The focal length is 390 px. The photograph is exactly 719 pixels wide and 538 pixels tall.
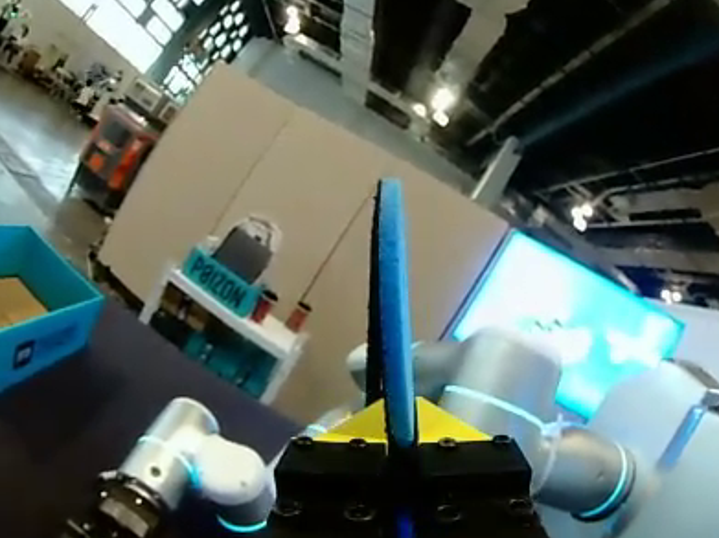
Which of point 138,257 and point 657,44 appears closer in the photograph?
point 138,257

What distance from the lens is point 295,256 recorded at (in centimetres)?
232.5

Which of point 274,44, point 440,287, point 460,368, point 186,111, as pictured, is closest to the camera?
point 460,368

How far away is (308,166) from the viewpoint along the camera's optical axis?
2.357 metres

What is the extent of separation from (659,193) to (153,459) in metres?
6.920

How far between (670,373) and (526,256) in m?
1.538

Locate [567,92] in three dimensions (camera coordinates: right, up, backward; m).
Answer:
(2.946, 2.554, -4.608)

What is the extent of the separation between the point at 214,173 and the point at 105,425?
2132mm

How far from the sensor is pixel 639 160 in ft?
15.197

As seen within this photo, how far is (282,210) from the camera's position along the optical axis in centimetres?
235.8

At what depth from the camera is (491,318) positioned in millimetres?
1901

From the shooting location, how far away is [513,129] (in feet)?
20.121

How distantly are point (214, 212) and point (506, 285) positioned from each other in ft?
6.063

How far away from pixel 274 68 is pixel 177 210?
6711 mm

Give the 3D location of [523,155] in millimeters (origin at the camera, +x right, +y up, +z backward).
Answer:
(2935, 2067, -6384)

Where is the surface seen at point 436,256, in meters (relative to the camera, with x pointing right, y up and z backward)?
(0.441, 0.073, -2.197)

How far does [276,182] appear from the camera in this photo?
2.377m

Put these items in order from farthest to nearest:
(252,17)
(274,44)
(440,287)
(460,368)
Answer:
(274,44), (252,17), (440,287), (460,368)

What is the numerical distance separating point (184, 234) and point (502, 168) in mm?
5630

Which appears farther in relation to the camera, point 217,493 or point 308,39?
point 308,39

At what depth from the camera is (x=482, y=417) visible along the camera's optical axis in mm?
357

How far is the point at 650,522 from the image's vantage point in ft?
0.885

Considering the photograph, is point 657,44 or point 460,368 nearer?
point 460,368
